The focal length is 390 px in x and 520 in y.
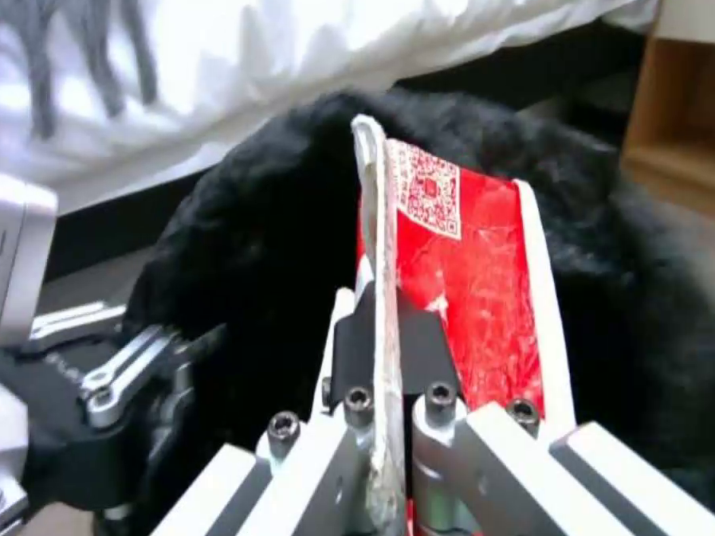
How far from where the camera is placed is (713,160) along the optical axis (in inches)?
37.19

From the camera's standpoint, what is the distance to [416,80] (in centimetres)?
65.4

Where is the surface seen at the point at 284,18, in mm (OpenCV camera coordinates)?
(-89, -228, 472)

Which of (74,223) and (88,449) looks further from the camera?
(74,223)

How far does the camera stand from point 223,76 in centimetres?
45.8

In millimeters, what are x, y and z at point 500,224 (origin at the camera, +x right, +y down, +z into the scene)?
(51, -12, 141)

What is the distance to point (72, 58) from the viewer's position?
1.231ft

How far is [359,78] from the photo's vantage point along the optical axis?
56.4 cm

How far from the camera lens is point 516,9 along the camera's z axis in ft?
2.198

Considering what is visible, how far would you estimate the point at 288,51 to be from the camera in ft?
1.605

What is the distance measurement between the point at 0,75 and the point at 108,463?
353 millimetres

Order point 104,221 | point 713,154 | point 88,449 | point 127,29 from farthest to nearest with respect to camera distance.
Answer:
point 713,154 > point 104,221 > point 127,29 > point 88,449

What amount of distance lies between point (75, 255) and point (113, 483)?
42.5 cm

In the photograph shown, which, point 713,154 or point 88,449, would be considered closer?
point 88,449

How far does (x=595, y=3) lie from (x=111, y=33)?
851mm

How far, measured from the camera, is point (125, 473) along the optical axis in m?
0.170

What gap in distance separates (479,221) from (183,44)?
0.403m

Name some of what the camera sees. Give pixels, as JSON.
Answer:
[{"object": "packet", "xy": [465, 289]}, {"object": "black bag", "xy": [273, 193]}]
